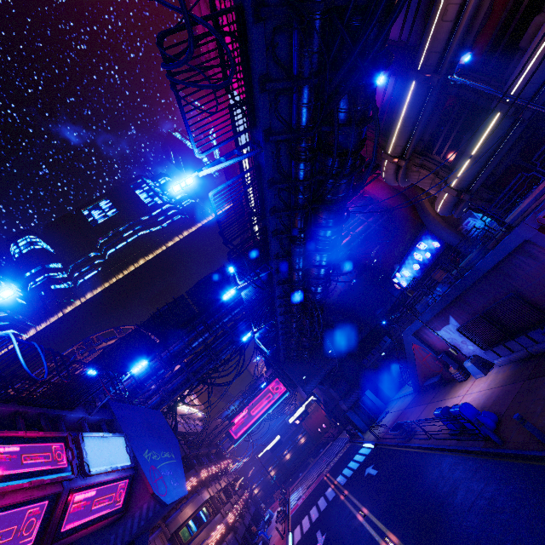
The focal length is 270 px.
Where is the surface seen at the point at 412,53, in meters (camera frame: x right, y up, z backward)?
(7.88, 12.34, -15.34)

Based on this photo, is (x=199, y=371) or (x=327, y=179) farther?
(x=199, y=371)

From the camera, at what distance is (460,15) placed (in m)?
12.6

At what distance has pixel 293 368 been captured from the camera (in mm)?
34750

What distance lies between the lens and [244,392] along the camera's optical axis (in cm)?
4781

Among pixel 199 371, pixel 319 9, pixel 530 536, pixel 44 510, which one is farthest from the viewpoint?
pixel 199 371

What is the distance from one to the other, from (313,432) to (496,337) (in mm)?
64494

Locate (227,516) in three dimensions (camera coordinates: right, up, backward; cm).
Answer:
(-432, -2359, -2634)

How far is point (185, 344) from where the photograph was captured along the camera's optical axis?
25.5 m

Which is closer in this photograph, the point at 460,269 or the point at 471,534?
the point at 471,534

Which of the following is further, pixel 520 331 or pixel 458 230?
pixel 458 230

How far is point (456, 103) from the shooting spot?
15438 mm

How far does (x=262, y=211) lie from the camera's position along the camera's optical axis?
468 inches

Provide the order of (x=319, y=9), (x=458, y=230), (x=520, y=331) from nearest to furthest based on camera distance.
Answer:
(x=319, y=9) → (x=520, y=331) → (x=458, y=230)

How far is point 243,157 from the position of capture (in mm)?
9055

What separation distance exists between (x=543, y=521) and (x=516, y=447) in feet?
9.78

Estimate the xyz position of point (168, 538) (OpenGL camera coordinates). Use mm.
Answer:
(-9122, -23270, -23828)

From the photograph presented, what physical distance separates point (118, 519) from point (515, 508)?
1546 cm

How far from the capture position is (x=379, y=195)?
110 feet

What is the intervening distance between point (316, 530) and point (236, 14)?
2914 centimetres

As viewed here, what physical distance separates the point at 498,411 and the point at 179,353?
22957mm

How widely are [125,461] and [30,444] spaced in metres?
5.41

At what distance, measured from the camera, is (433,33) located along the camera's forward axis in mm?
13336
